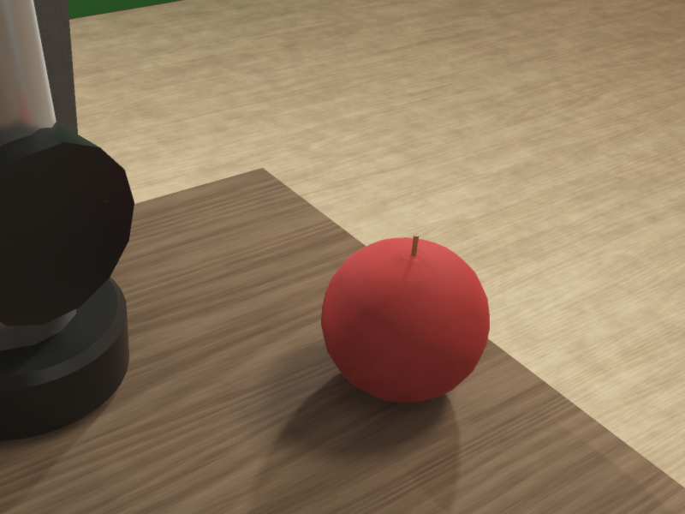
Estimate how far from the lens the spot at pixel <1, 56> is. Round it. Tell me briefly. 14 inches.
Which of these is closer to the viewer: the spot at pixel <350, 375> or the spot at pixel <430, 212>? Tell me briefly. The spot at pixel <350, 375>, it seems.
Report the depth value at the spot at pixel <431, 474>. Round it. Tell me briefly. Maybe 17 inches.
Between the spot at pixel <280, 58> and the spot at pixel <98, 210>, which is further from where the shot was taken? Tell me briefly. That would be the spot at pixel <280, 58>.
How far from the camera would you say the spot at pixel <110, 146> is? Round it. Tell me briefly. Maybe 94 inches.
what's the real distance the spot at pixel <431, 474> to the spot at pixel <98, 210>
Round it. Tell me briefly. roughly 7 inches
